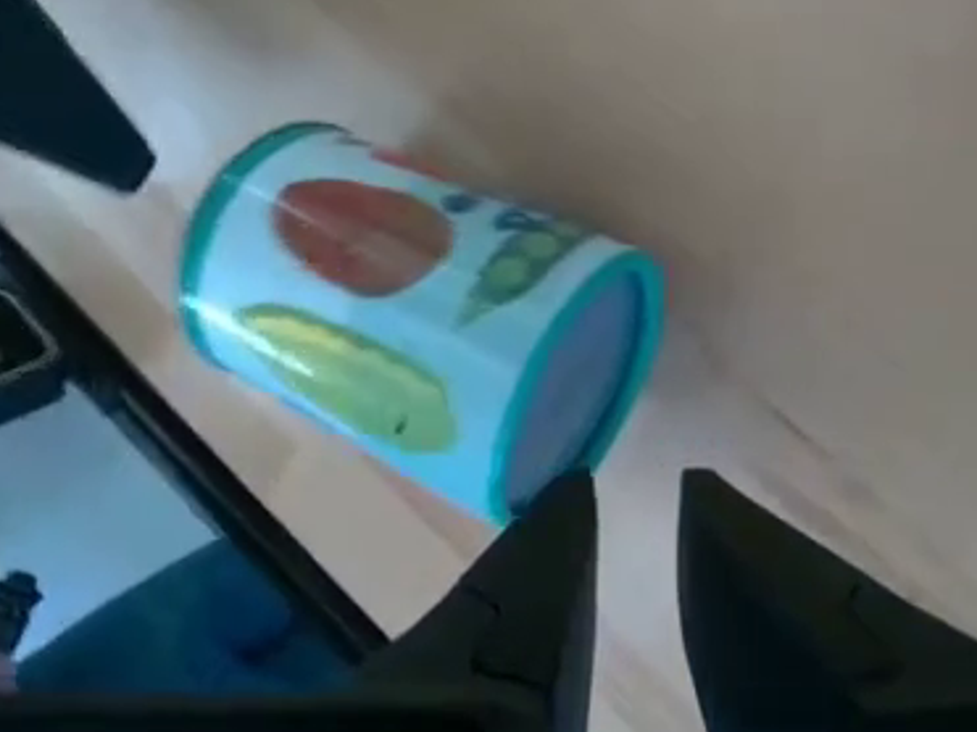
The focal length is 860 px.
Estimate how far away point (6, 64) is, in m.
0.160
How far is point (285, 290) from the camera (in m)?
0.156
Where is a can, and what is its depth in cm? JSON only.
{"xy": [443, 319], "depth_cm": 14.3}
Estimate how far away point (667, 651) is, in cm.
23.3
